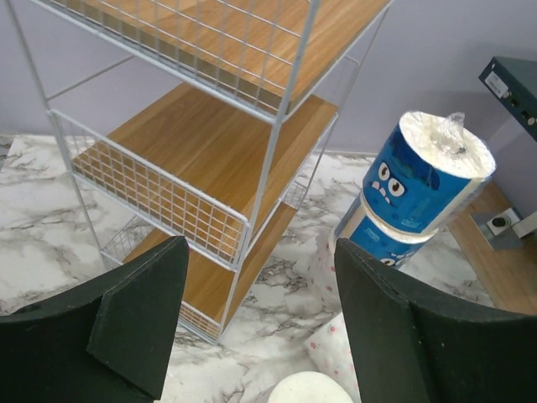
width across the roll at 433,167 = 11 cm
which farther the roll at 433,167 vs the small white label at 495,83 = the small white label
